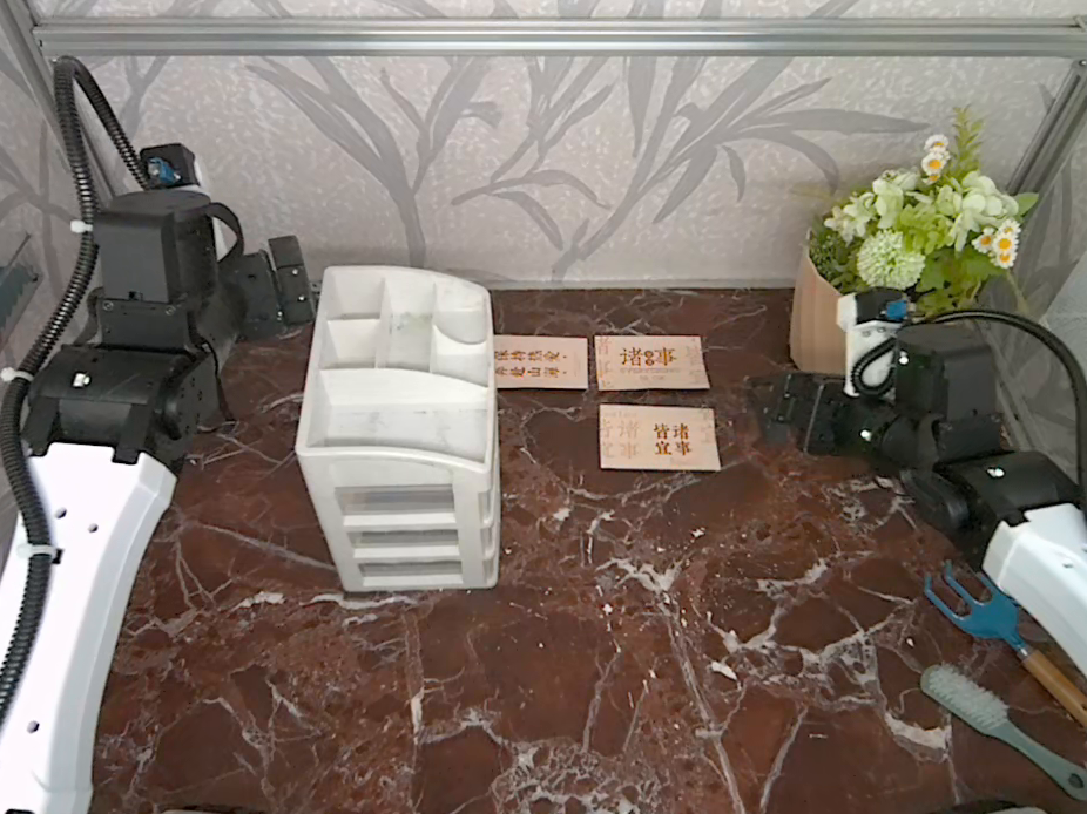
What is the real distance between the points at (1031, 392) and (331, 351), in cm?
92.1
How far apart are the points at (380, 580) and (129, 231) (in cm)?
54.8
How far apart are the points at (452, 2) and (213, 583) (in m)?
0.692
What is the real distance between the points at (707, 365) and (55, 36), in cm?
86.2
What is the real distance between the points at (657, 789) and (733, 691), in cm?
12.7
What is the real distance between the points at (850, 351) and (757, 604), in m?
0.342
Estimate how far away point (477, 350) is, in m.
0.888
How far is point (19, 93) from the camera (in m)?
0.971
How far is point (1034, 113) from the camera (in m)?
1.061
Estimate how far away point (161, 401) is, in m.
0.471
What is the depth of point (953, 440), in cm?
61.6
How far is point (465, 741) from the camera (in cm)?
84.0
